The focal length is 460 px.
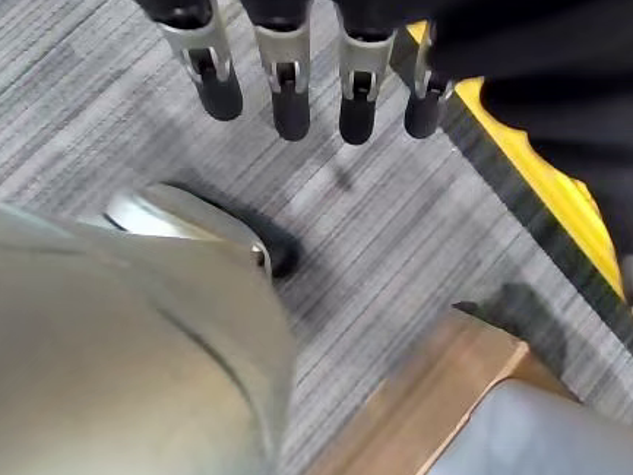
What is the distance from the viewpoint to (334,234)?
2.038ft

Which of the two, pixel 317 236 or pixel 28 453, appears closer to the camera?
pixel 28 453

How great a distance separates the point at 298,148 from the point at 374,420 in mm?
373

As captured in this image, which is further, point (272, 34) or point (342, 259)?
point (342, 259)

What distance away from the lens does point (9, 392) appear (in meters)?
0.120

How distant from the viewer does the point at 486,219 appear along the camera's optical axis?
66.4cm

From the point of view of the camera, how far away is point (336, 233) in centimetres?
62.2

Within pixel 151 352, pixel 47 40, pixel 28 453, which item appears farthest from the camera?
pixel 47 40

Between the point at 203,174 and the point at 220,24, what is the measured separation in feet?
1.573

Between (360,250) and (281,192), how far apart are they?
135mm

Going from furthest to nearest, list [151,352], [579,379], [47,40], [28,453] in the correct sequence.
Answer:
[579,379], [47,40], [151,352], [28,453]

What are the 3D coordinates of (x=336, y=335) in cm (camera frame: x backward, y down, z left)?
(-63.5, 13.7, -2.7)

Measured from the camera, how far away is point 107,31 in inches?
21.39

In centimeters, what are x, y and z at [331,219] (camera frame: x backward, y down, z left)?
(-61.9, -2.4, -1.9)

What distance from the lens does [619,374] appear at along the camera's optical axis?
2.444 ft

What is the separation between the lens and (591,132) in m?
0.091

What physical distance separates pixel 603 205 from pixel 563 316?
2.249 feet

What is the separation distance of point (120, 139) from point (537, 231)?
0.591 m

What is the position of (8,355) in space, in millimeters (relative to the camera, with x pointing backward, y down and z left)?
(-126, 31, 80)

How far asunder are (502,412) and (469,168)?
1.118 feet

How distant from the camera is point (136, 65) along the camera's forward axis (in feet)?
1.814

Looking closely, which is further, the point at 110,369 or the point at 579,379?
the point at 579,379

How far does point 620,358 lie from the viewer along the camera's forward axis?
74.2 centimetres
